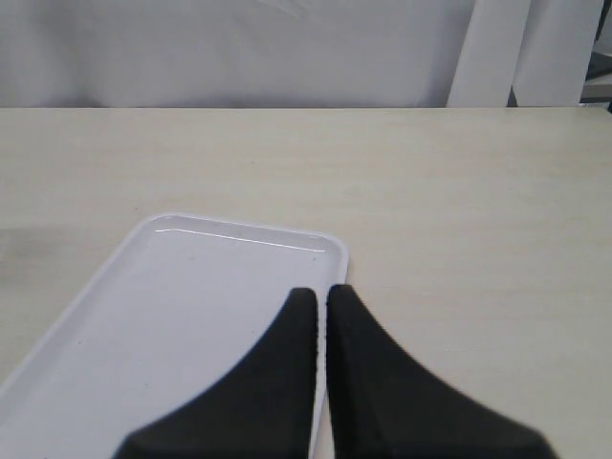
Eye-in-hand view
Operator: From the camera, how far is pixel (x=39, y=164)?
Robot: 53.7 cm
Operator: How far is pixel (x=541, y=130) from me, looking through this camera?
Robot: 67.2 cm
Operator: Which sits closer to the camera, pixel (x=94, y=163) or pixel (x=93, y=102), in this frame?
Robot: pixel (x=94, y=163)
